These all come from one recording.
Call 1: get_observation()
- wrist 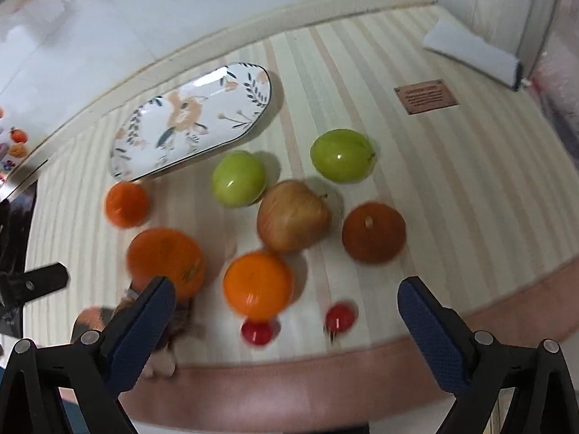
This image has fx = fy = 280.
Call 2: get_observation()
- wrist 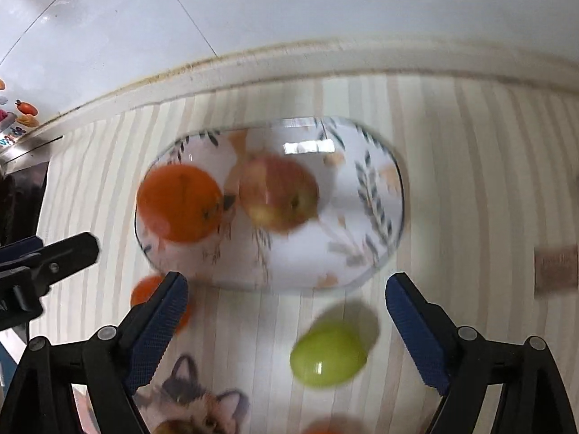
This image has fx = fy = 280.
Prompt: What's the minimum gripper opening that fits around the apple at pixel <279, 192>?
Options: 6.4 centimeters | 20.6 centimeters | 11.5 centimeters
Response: 6.4 centimeters

